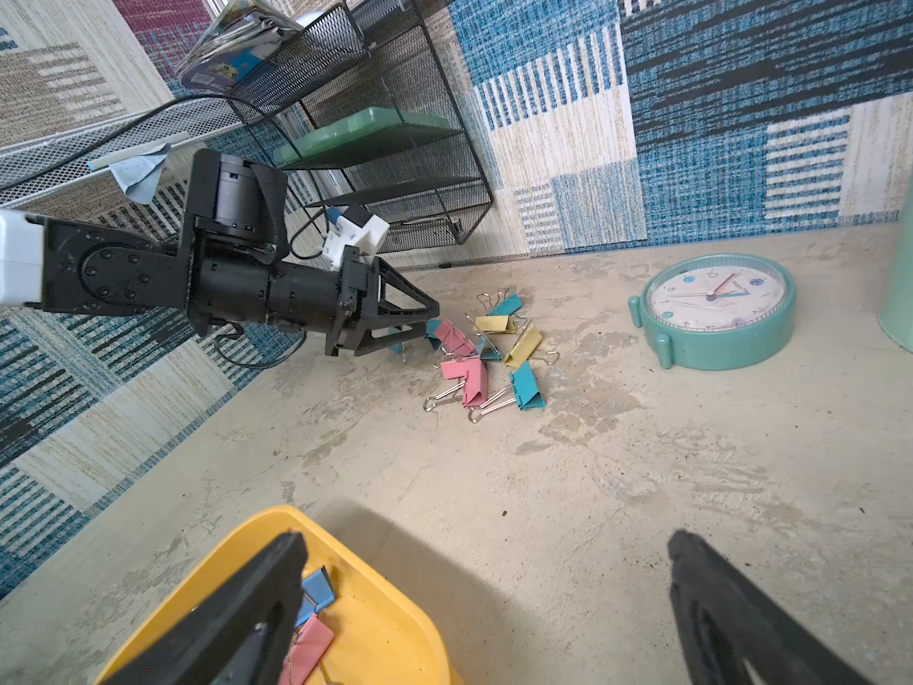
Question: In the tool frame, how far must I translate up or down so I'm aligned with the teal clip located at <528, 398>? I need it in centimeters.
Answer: down: 13.0 cm

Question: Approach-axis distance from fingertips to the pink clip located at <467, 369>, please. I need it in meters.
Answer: 0.333 m

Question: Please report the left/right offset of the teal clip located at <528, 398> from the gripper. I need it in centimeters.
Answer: right: 3.9 cm

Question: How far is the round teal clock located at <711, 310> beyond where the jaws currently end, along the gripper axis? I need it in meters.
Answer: 0.264 m

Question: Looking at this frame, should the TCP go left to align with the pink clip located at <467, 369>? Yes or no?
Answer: yes

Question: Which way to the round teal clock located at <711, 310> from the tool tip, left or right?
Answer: right

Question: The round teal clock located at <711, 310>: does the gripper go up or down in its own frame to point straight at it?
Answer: down

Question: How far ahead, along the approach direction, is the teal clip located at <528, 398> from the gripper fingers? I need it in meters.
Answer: 0.254 m

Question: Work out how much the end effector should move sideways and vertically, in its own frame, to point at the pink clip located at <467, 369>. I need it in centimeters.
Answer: left: 2.5 cm, then down: 14.7 cm

